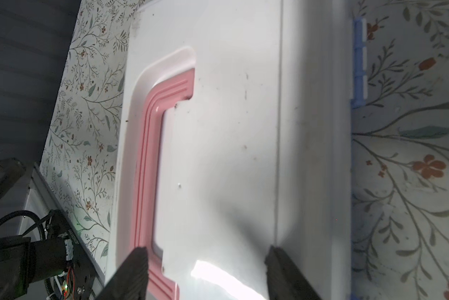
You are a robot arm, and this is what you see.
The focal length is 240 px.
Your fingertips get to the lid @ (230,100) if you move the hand one centimetre to the right, four centimetres up and five centimetres forward.
